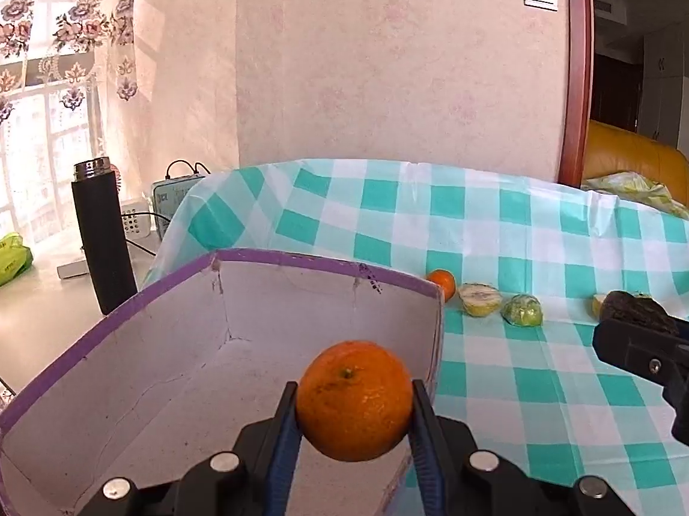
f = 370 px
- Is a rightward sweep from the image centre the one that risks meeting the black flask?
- no
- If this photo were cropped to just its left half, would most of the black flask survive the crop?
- yes
